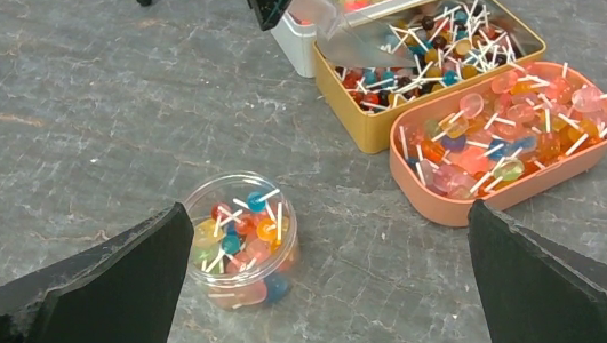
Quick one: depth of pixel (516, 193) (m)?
0.365

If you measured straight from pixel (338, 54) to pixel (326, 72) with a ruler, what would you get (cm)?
4.6

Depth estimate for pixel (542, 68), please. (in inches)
16.7

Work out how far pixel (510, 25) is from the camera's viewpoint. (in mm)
463

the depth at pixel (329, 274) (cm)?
37.1

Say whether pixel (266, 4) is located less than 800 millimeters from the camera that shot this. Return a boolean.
True

